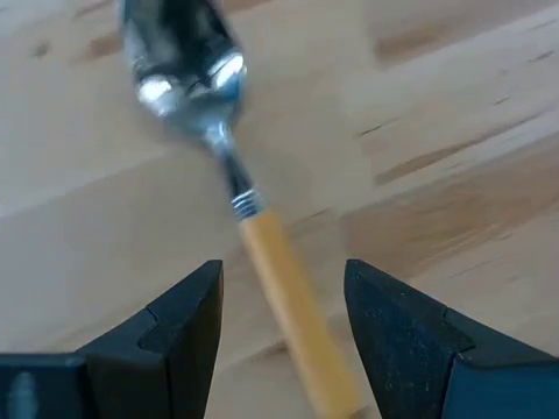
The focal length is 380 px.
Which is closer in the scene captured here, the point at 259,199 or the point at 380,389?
the point at 380,389

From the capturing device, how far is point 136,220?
0.480 feet

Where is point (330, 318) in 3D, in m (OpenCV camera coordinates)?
(0.022, 0.047, 0.165)

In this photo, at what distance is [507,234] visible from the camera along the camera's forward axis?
18.4 centimetres

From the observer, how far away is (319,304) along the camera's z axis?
0.537 feet

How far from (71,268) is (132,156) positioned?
0.050m

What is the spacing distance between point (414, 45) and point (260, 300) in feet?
0.431

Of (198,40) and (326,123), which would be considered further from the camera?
(326,123)

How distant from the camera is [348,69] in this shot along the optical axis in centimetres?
16.6

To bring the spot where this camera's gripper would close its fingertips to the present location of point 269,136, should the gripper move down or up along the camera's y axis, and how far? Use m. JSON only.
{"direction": "up", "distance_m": 0.050}

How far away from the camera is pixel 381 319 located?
8.4 centimetres

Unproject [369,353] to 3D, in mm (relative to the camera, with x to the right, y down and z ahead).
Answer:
(21, 34, 91)

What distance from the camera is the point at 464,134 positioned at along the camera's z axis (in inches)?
7.03

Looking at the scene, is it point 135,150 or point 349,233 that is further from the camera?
point 349,233

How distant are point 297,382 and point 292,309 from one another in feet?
0.123

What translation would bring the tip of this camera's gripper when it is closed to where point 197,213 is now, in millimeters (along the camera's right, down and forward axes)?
(-36, -18, 42)

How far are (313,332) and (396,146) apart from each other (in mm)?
88

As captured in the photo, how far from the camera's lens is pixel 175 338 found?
6.1 centimetres

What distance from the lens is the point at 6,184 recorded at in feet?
0.444

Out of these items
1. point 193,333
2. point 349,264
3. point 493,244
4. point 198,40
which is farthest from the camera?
point 493,244

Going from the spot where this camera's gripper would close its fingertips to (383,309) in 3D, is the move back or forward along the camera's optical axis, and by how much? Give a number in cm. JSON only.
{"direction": "back", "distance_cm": 2.7}

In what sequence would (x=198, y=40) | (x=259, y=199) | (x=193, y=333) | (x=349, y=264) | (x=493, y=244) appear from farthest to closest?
(x=493, y=244) > (x=259, y=199) > (x=198, y=40) > (x=349, y=264) > (x=193, y=333)

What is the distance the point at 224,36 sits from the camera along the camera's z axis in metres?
0.137

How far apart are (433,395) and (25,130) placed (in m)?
0.155

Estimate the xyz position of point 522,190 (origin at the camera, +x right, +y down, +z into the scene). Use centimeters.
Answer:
(11.5, -0.9, 18.6)

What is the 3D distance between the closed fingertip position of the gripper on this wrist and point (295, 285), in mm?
42

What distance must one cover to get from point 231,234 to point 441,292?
0.330 feet
